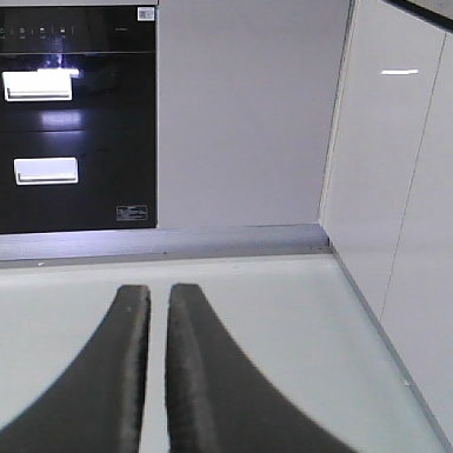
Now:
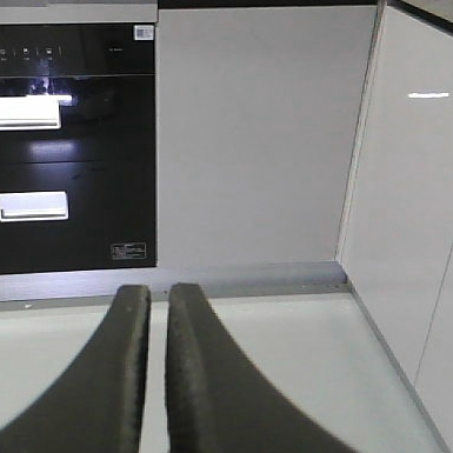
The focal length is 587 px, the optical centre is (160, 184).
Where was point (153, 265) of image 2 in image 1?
[153, 226]
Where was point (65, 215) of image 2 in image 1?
[75, 179]
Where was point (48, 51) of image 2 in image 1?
[62, 30]
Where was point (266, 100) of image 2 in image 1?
[254, 75]
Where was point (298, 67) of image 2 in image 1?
[282, 45]
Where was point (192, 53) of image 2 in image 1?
[188, 32]
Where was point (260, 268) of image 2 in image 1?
[250, 230]
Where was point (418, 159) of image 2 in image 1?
[383, 122]
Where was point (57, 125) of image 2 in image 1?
[69, 96]
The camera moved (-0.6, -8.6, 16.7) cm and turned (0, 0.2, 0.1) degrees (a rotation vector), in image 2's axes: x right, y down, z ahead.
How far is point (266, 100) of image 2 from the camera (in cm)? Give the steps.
In image 1: (254, 75)
Lens distortion: small
Corrected for the turn = (254, 75) rotated by (0, -0.2, -0.1) degrees = (252, 75)
Shift in y = 75 - 100 = -25 px
Pixels from centre = 75 - 184 = -109 px
Depth = (focal length * move down - pixels from centre * move ahead) / shift = (587 * (-8.6) - (-109) * 16.7) / (-25) = (-5048.2 - (-1820.3)) / (-25) = -3227.9 / (-25) = 129.1 cm
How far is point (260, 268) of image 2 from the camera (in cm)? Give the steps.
In image 1: (250, 230)
Lens distortion: small
Corrected for the turn = (250, 230) rotated by (0, -0.2, -0.1) degrees = (248, 230)
Shift in y = 230 - 268 = -38 px
Pixels from centre = 230 - 184 = 46 px
Depth = (focal length * move down - pixels from centre * move ahead) / shift = (587 * (-8.6) - 46 * 16.7) / (-38) = (-5048.2 - 768.2) / (-38) = -5816.4 / (-38) = 153.1 cm
